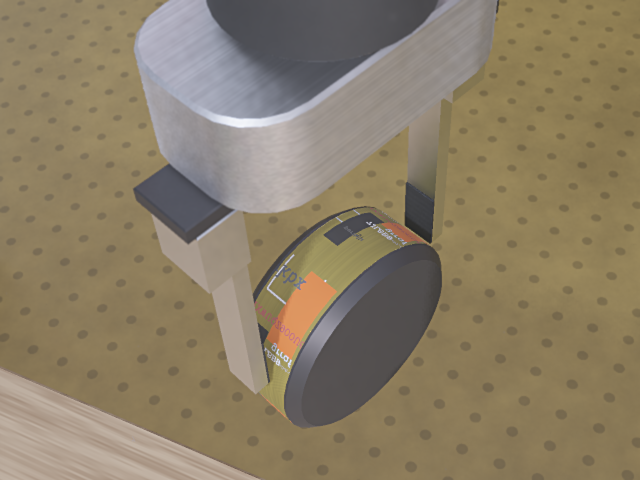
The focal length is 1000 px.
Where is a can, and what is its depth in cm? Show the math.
Position in the image: (343, 313)
Edge pixels: (267, 400), (407, 229)
Apparent span = √((407 - 267)² + (400 - 229)²) = 221 px
Real span ≈ 8.2 cm
Distance = focal length · real span / apparent span = 1000 · 8.2 / 221 = 37.1 cm
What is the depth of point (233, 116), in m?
0.235
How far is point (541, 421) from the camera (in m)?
1.345
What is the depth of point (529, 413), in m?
1.353
